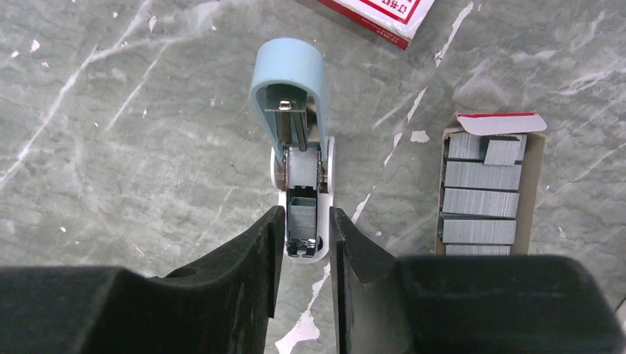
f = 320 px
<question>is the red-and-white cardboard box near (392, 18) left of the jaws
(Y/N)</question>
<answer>N</answer>
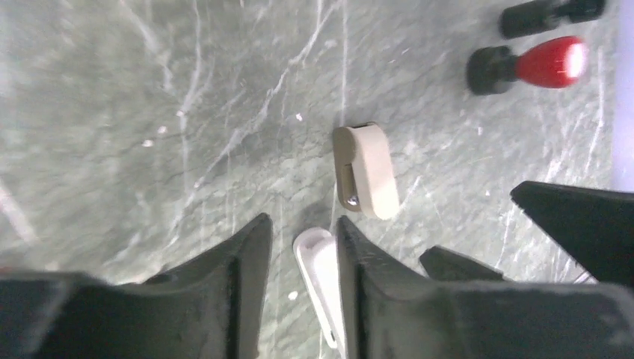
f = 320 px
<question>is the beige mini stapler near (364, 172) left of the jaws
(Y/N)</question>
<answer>N</answer>
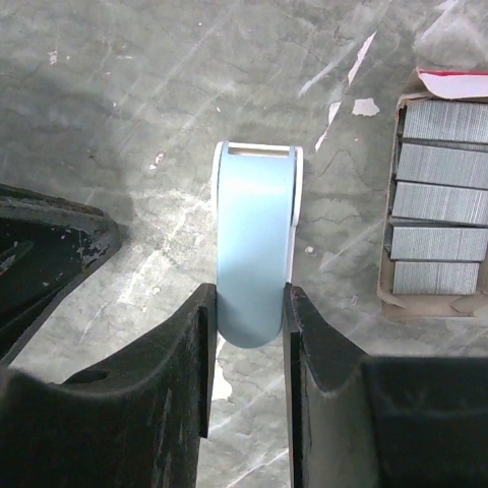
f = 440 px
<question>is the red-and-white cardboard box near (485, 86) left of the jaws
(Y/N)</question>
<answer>N</answer>
